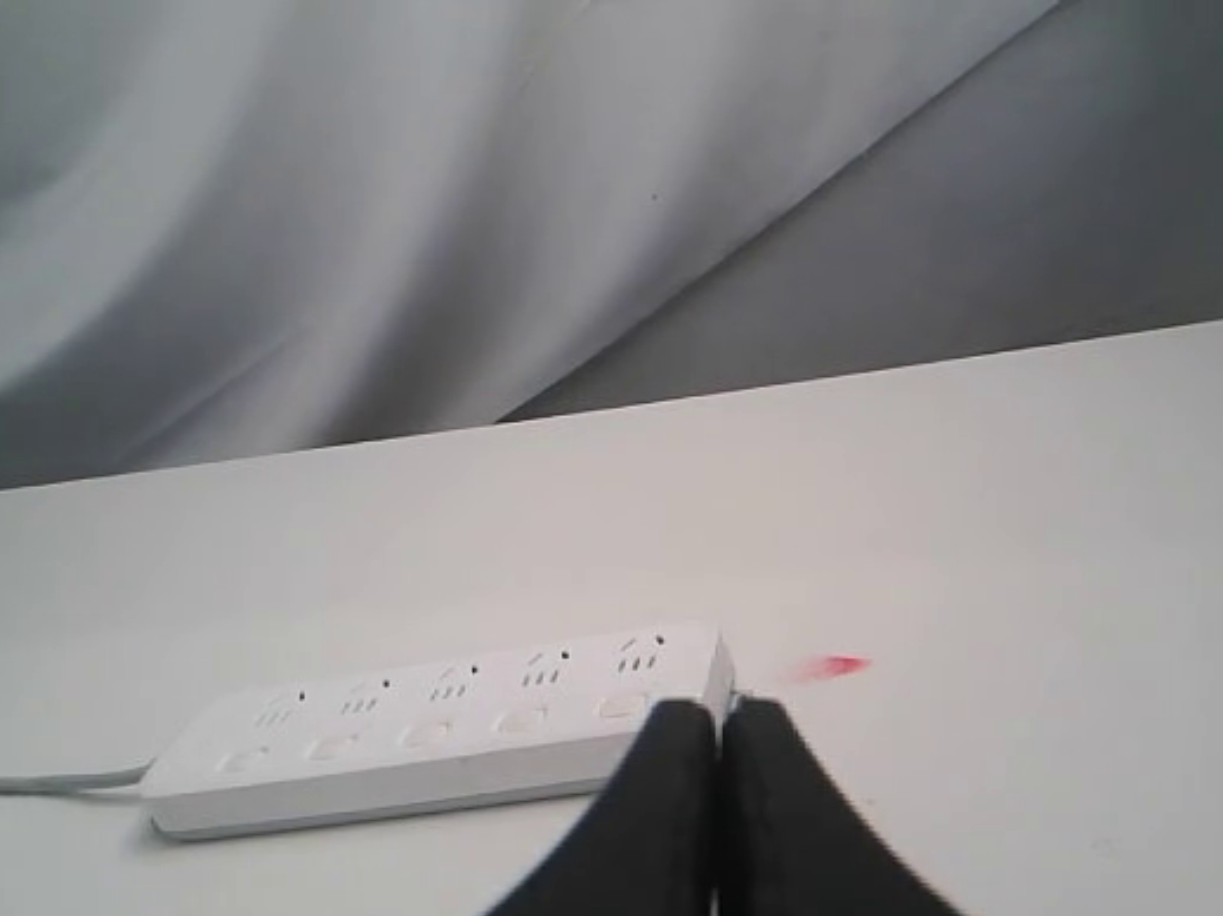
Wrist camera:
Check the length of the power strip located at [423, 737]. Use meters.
Around 0.247 meters, longest side.
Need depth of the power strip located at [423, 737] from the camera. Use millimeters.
Roughly 450 millimeters.
